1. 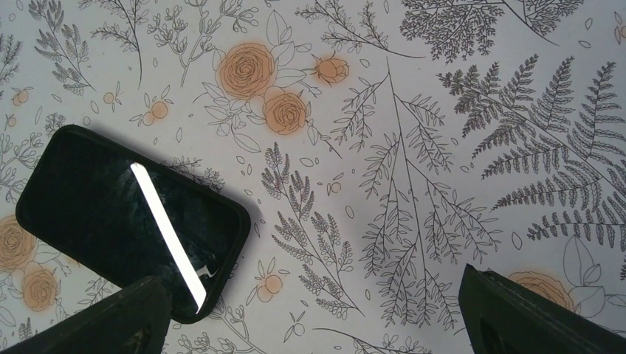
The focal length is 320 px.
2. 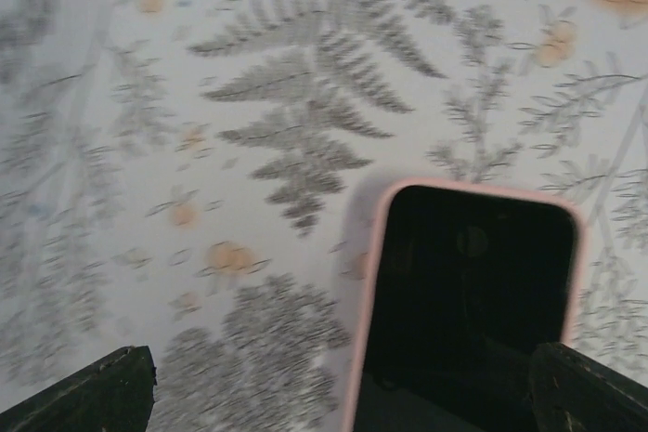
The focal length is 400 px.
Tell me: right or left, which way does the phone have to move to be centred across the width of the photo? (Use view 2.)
left

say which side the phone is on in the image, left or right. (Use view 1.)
left

